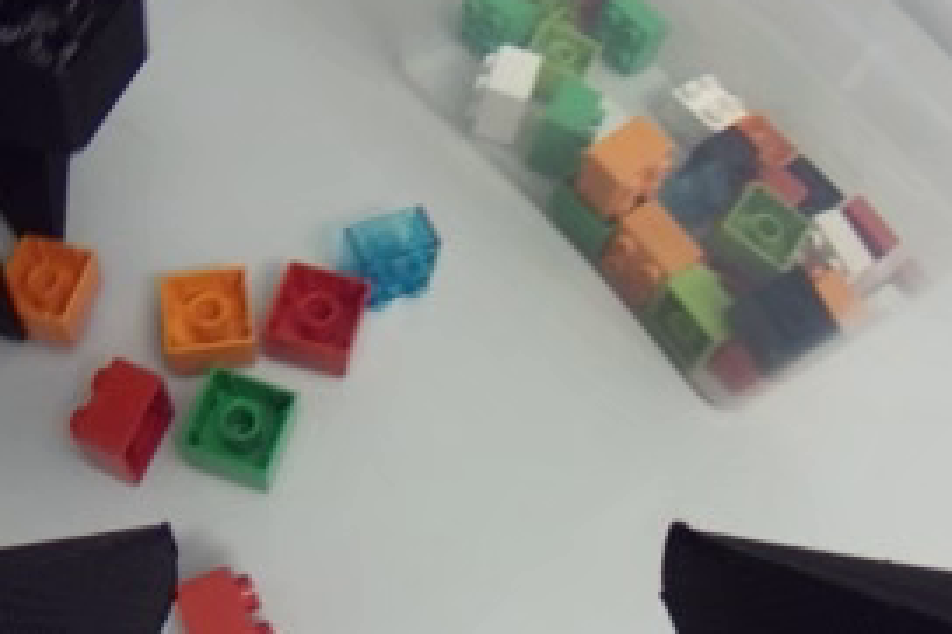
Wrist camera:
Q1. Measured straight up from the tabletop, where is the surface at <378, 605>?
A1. Around 0.0 in.

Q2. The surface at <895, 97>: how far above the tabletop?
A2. Around 6.9 in.

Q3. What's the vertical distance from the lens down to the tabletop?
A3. Around 10.6 in.

